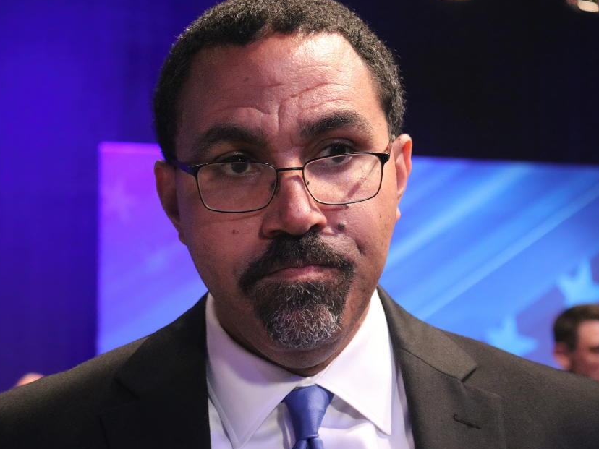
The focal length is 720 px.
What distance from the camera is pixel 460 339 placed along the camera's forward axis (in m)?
1.71

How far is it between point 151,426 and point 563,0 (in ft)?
9.18

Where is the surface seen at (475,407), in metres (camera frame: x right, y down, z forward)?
(0.36, 0.38, 1.48)

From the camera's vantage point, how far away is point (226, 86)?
1.43m

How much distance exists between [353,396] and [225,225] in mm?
428

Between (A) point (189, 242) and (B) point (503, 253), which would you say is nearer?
(A) point (189, 242)

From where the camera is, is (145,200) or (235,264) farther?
(145,200)

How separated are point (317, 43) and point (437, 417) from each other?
0.79 m

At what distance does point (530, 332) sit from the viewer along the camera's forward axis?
3.21m

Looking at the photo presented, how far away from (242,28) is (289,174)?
1.07 ft

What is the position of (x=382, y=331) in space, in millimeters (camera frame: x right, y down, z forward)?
(181, 234, 1579)

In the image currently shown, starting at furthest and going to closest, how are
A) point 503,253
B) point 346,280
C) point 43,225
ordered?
point 503,253, point 43,225, point 346,280

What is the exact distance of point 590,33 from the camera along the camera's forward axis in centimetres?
338

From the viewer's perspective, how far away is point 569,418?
4.95 ft

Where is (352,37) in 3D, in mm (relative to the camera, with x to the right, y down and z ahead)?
(113, -397, 1536)

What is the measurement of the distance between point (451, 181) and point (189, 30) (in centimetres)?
183

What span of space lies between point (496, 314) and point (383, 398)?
5.93 feet

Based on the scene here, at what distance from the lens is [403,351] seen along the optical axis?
1.55 metres

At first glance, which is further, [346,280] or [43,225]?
[43,225]

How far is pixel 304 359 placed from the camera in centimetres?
142

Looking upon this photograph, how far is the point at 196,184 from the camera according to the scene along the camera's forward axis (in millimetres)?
1456

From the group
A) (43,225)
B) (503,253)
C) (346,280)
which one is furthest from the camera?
(503,253)

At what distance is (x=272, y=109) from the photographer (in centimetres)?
138
